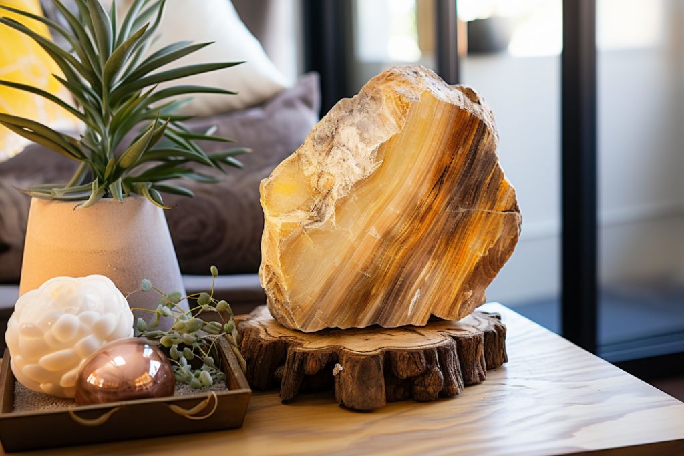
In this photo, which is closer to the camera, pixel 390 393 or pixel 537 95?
pixel 390 393

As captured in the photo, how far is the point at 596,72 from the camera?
1526mm

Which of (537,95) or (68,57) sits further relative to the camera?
(537,95)

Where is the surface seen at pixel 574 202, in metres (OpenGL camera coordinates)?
(0.50, 0.05, -1.57)

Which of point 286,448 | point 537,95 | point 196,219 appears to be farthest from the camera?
point 537,95

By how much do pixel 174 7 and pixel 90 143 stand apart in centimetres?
120

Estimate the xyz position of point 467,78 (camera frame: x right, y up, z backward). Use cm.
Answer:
(33, 40, -195)

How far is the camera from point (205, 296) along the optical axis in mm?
858

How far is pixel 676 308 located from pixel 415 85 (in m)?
1.12

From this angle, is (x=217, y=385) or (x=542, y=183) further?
(x=542, y=183)

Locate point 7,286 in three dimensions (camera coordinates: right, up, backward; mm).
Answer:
(-694, -121, -1521)

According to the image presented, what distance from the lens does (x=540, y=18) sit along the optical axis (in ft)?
5.91

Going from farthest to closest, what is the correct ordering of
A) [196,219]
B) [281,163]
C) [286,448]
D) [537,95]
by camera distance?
1. [537,95]
2. [196,219]
3. [281,163]
4. [286,448]

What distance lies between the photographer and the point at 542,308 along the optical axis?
199 cm

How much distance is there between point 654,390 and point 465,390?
0.70ft

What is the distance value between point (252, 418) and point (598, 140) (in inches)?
43.0

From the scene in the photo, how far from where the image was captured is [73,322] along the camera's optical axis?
0.76 m

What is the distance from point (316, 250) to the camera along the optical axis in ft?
2.73

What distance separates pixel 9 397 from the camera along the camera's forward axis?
789 millimetres

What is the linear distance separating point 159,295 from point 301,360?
0.25 m

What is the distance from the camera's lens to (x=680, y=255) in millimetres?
1645

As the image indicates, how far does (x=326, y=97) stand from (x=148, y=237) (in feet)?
6.03

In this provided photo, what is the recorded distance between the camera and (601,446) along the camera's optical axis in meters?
0.70
